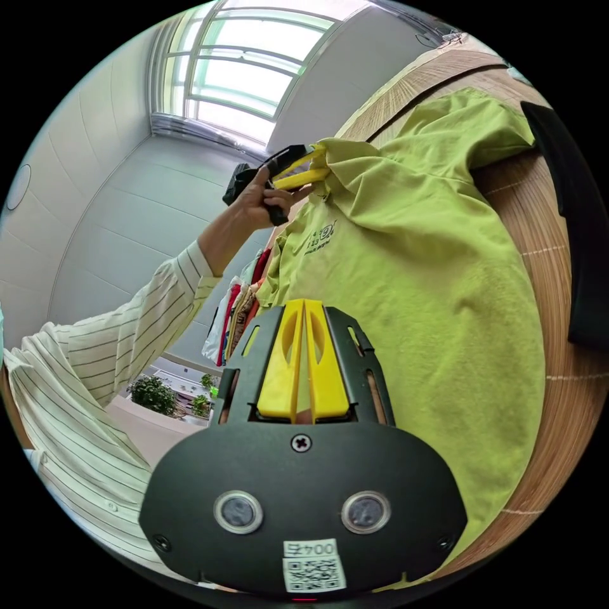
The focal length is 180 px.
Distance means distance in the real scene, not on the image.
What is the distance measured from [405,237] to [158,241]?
248.9 cm

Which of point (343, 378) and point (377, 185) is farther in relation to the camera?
point (377, 185)

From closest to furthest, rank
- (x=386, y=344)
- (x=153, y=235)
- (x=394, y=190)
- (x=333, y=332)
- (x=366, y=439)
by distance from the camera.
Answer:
(x=366, y=439)
(x=333, y=332)
(x=386, y=344)
(x=394, y=190)
(x=153, y=235)

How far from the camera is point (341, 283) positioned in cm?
22.2

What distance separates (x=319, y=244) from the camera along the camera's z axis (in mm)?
347

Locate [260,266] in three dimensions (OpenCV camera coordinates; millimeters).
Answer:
(-284, -271, 1079)

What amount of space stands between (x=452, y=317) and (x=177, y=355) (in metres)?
2.271

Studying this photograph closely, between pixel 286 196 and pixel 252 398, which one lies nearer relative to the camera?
pixel 252 398

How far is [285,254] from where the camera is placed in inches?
20.16

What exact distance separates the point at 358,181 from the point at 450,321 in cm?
22.2

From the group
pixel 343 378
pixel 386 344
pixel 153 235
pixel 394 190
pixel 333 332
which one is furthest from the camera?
pixel 153 235

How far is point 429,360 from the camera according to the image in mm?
93

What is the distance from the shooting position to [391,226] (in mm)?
153

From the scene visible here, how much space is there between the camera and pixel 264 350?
82 millimetres

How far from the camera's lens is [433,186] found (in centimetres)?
12.2

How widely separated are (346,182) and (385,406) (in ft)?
0.986

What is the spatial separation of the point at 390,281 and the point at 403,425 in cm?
11.7

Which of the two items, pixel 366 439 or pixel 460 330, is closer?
pixel 366 439

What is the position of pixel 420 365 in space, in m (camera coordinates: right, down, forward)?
(0.075, 0.036, 0.097)

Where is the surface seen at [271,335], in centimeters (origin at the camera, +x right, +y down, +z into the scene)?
(-1.8, 1.3, 9.0)

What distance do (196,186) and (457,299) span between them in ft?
9.058

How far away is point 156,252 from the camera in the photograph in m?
1.604

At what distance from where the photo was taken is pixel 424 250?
117 mm
